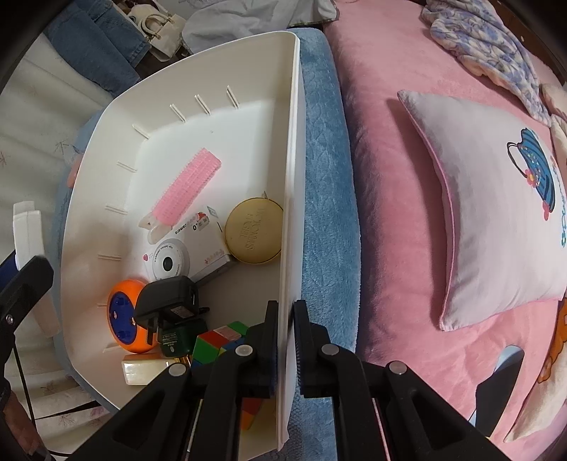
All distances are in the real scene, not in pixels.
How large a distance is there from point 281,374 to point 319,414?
0.107 m

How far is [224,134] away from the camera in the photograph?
0.204 meters

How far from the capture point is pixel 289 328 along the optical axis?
10.3 centimetres

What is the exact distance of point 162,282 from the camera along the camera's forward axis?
0.152m

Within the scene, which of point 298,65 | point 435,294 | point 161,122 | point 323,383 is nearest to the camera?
point 323,383

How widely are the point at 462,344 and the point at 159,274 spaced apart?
43.5cm

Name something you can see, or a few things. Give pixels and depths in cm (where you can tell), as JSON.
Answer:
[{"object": "pink comb", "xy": [188, 184], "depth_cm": 18.4}, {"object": "pink pillow", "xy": [489, 213]}, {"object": "cream block", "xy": [144, 371], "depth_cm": 14.2}, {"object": "gold round tin", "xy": [253, 231], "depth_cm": 16.5}, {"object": "colour cube", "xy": [220, 337], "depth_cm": 13.3}, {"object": "black charger", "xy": [167, 301], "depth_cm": 14.3}]

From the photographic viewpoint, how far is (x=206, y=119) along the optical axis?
213 millimetres

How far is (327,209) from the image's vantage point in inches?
6.79

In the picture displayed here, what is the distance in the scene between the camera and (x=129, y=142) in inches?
8.26

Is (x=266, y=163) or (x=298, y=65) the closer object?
(x=298, y=65)

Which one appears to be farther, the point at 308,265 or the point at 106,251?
the point at 106,251

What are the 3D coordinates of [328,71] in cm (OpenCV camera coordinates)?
(5.0, -21.5, 19.3)

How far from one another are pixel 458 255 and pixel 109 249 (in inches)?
17.47

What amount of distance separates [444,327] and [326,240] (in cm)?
24.3

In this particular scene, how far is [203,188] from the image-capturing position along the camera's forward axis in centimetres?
19.7

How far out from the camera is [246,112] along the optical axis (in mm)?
203

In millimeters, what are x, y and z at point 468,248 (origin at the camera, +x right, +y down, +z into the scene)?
(234, -3, 209)
